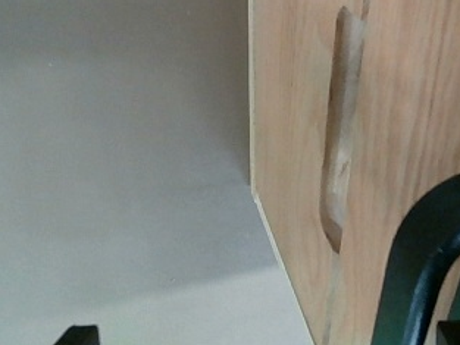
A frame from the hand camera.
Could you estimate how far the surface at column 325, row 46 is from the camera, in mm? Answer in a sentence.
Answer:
The surface at column 325, row 46 sits 238 mm from the camera.
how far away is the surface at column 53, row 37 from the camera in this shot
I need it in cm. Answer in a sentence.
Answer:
The distance between the lens and the surface at column 53, row 37 is 34.7 cm.
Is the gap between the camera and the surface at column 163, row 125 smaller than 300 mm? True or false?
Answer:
False.
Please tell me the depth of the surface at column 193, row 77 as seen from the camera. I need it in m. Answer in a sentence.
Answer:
The z-distance from the camera to the surface at column 193, row 77 is 0.383 m.
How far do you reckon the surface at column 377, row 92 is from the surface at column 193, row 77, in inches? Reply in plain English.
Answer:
Straight-line distance, the surface at column 377, row 92 to the surface at column 193, row 77: 8.1 in.
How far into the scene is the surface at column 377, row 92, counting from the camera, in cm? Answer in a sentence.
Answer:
The distance from the camera to the surface at column 377, row 92 is 19.6 cm.
